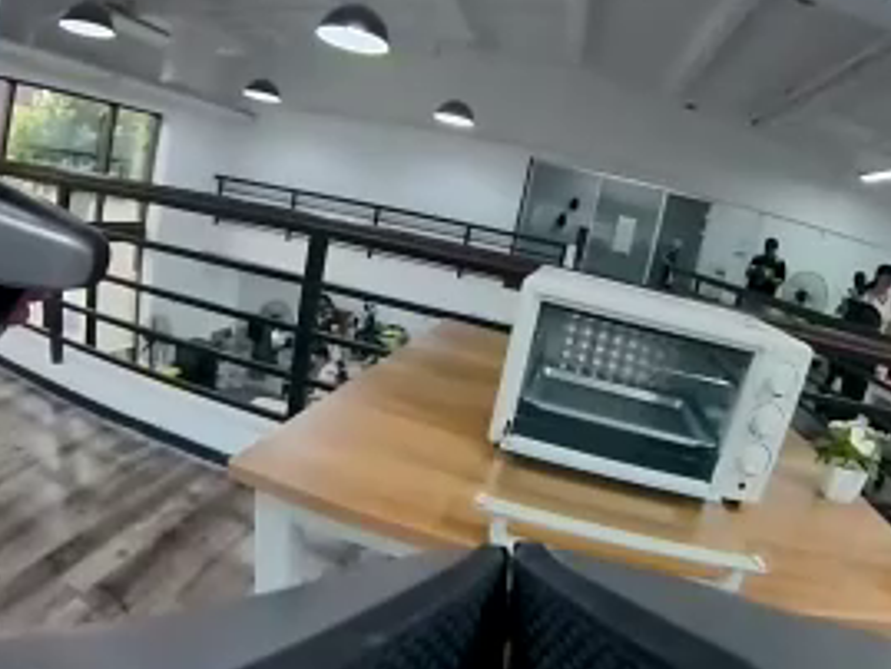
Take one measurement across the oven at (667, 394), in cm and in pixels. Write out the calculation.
True size ≈ 42.7 cm
Edges: (507, 355), (790, 425)
Apparent size = √((790 - 507)² + (425 - 355)²) = 292 px
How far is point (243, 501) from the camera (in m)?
1.546
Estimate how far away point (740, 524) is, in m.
0.665
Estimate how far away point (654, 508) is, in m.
0.673
